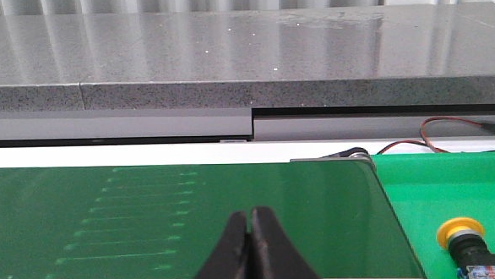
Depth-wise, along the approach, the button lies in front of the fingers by 13.6 centimetres.
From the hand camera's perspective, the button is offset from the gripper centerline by 11.4 centimetres down.
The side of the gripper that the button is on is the right.
